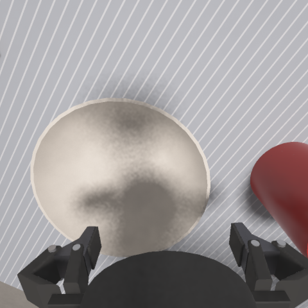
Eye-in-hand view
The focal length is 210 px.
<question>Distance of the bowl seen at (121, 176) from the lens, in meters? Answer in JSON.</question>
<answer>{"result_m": 0.246}</answer>
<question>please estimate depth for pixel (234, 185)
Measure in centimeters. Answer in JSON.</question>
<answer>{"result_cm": 25.1}</answer>
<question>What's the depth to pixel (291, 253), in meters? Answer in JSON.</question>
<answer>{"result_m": 0.115}</answer>
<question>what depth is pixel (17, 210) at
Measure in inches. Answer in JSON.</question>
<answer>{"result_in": 10.7}</answer>
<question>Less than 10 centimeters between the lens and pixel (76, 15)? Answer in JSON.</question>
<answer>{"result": false}</answer>
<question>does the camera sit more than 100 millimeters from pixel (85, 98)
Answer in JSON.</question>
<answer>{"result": true}</answer>
